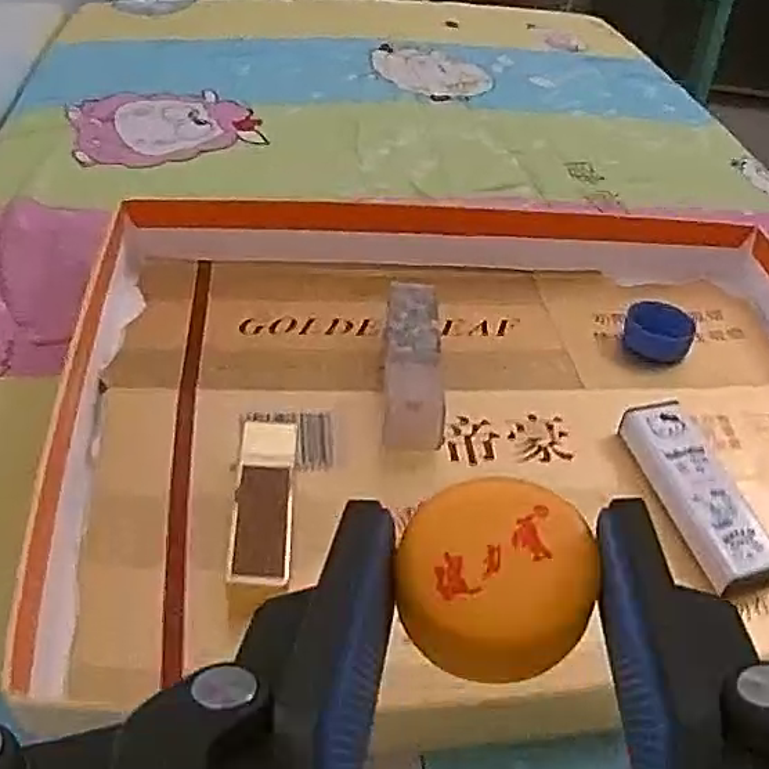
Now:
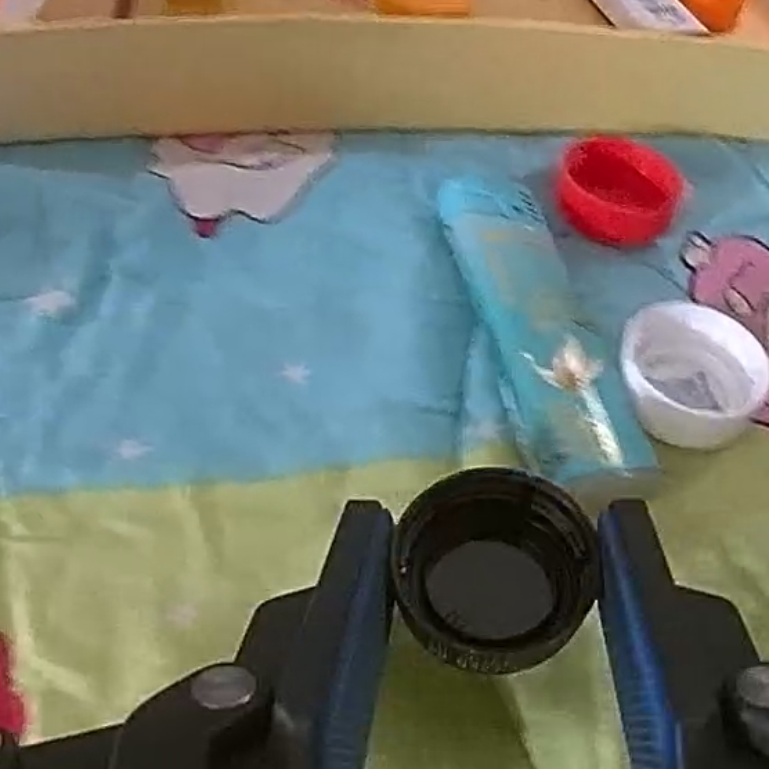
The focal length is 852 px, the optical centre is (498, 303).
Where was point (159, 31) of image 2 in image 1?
hidden
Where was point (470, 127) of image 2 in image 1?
[553, 743]
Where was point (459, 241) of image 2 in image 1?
out of view
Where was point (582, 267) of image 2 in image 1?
out of view
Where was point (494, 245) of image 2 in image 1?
out of view
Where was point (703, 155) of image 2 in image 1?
out of view
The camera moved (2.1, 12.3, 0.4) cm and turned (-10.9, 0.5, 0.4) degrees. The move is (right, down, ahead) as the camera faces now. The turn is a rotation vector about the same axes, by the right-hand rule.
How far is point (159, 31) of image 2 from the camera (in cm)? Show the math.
Match in image 1: hidden, so can't triangulate
Depth by eye ~ 17.9 cm
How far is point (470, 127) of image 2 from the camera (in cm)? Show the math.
Match in image 1: (553, 743)
Lens distortion: too large to triangulate
Depth by eye ~ 22.2 cm
